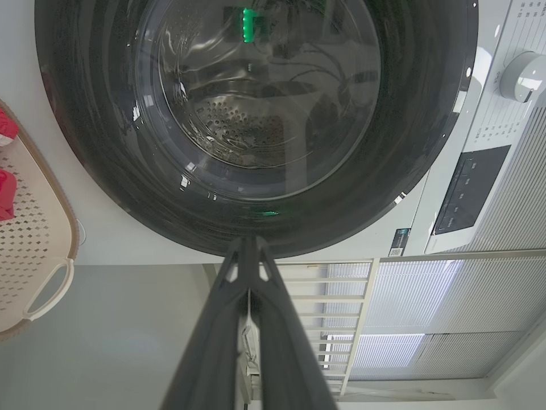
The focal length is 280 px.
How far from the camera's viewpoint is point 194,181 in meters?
0.424

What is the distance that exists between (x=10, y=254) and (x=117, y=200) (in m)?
0.246

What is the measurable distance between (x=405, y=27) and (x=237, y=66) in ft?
0.655

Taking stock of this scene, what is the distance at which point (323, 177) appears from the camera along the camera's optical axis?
0.423 metres

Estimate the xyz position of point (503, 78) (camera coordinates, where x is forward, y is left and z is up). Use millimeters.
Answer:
(376, -301, 165)

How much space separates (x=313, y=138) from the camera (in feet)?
1.347

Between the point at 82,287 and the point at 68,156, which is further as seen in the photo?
the point at 82,287

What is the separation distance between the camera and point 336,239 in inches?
17.20

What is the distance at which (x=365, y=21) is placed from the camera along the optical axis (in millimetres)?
325

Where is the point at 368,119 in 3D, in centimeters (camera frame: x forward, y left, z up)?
(37.6, -12.6, 11.2)

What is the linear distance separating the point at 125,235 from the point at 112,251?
0.061 metres

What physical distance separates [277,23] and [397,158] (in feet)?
0.756

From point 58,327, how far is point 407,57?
0.818 m

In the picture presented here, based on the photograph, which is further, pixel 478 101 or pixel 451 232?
pixel 451 232

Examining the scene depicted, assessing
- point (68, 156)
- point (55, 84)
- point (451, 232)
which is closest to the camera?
point (55, 84)

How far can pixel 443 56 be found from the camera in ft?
0.998

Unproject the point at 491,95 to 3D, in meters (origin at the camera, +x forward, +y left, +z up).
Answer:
(0.389, -0.295, 0.148)

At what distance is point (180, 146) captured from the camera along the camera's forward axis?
1.376 feet

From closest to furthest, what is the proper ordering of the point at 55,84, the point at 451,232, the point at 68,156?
1. the point at 55,84
2. the point at 68,156
3. the point at 451,232

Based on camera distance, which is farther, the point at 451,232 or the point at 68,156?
the point at 451,232

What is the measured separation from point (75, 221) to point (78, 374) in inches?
17.36

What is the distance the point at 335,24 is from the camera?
336 mm

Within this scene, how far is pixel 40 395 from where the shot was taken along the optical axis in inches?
19.57
